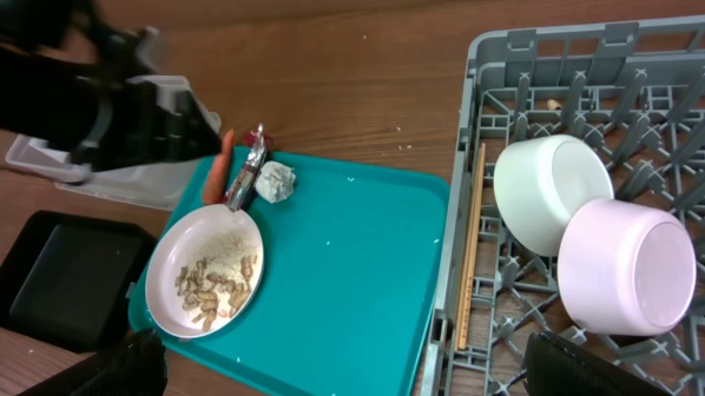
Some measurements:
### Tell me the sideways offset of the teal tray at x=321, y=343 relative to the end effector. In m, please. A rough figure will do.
Left 0.03 meters

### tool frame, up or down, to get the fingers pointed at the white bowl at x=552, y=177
Down

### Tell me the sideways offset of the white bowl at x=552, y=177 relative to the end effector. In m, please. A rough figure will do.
Right 0.17 meters

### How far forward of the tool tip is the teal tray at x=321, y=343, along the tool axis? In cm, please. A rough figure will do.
Around 27 centimeters

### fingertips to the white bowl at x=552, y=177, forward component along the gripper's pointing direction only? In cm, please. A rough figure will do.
Around 24 centimeters

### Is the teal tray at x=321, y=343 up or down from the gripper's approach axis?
Down

